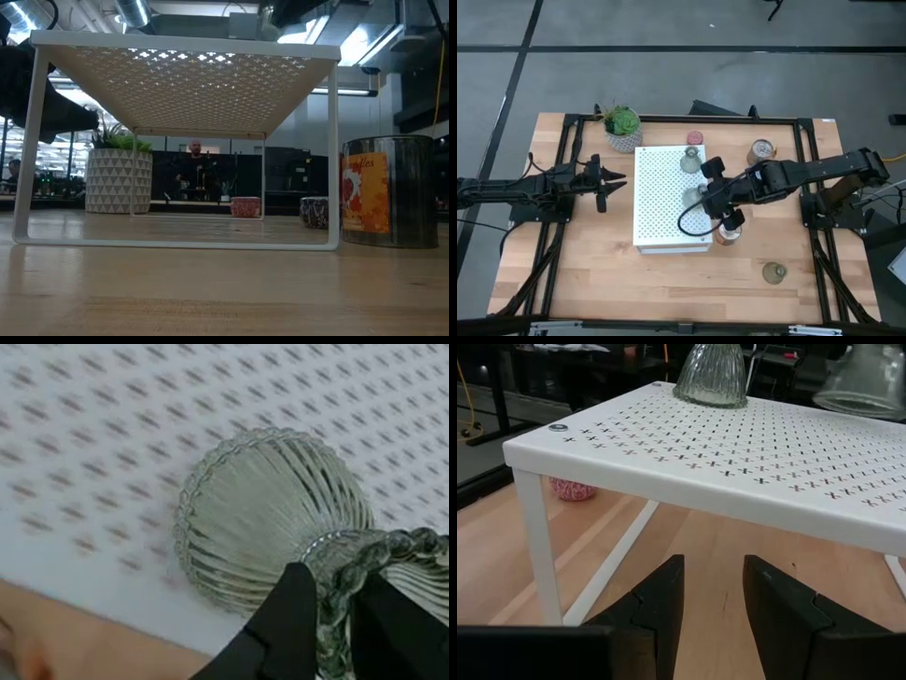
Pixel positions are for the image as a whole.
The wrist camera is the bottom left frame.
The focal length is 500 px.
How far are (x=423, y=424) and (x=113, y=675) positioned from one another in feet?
0.774

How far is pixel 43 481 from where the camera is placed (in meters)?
0.166

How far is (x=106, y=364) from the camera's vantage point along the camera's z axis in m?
0.176

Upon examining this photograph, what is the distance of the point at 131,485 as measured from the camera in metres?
0.177

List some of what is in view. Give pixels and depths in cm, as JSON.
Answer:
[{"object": "white perforated box", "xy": [182, 400], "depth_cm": 18.6}]

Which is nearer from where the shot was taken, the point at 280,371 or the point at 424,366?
the point at 280,371

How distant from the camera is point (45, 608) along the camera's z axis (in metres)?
0.310

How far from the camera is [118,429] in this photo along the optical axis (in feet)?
0.578

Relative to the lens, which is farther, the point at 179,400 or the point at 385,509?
the point at 385,509

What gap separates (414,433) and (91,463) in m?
0.146

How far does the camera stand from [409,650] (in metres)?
0.066

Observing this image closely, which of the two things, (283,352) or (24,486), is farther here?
(283,352)

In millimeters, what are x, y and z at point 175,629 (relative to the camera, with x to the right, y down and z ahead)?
(-17, 41, 179)

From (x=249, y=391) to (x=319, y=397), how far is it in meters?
0.033

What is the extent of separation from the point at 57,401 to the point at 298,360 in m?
0.096

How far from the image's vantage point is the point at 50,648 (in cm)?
30.9

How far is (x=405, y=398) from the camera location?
0.745ft

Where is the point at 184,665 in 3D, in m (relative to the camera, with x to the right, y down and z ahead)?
(-0.025, 0.102, 0.339)
